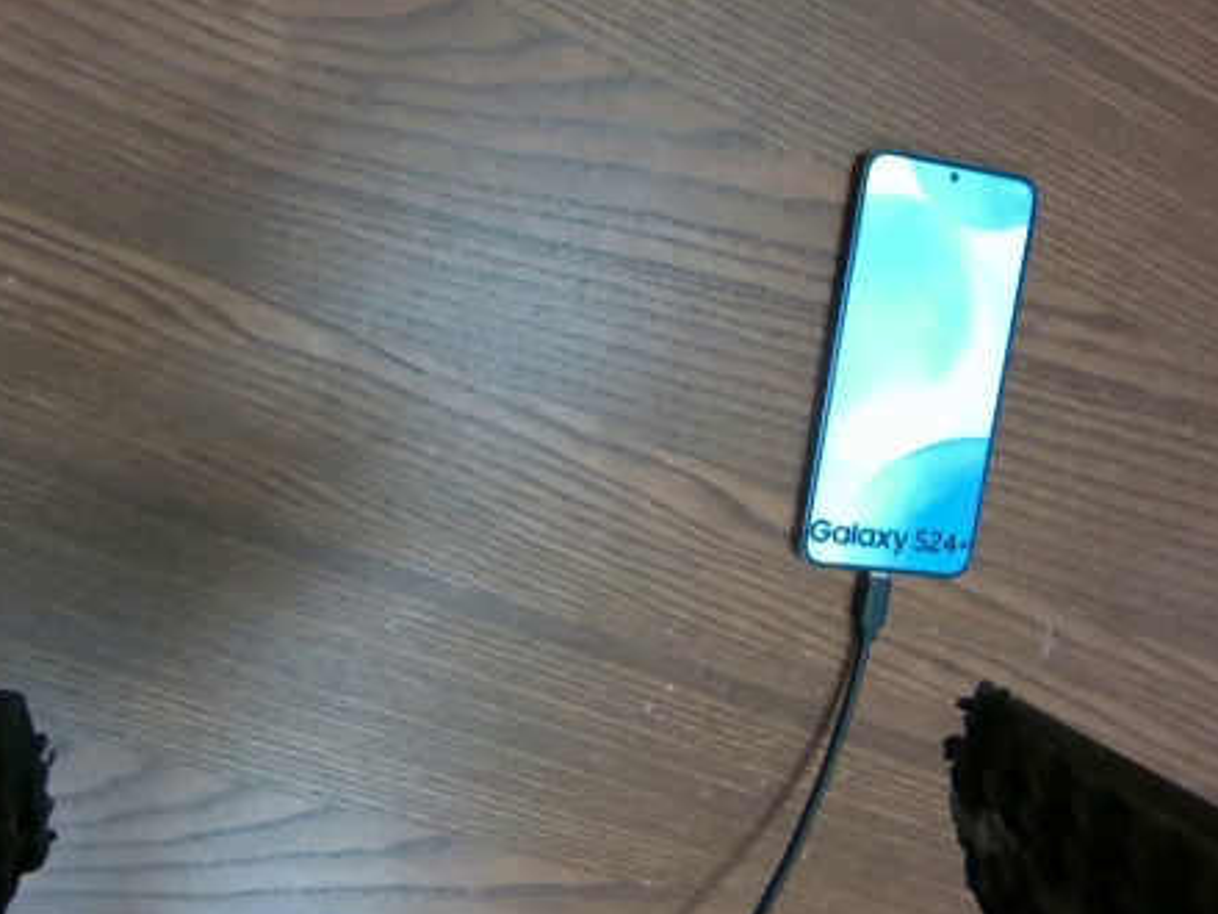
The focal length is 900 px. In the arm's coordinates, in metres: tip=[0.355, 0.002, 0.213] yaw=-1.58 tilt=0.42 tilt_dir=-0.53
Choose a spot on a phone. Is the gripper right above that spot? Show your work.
Phone: at (945, 214)
Where the gripper would land: (334, 465)
Offset right in the picture ≈ 0.226 m
Offset up in the picture ≈ 0.091 m
Picture right, in the arm's axes = (cos(yaw), sin(yaw)) = (cos(-1.58), sin(-1.58)) = (-0.009, -1.000)
Picture up, in the arm's axes = (-sin(yaw), cos(yaw)) = (1.000, -0.009)
Move = offset right * picture right + offset up * picture up = 0.226 * (-0.009, -1.000) + 0.091 * (1.000, -0.009) = (0.089, -0.227) m
Target = tip + move = (0.355, 0.002) + (0.089, -0.227) = (0.444, -0.225) m
Distance to move = sqrt(0.089^2 + (-0.227)^2) = 0.244 m
Lined up (within 0.02 m)? 0.244 >= 0.02, so no
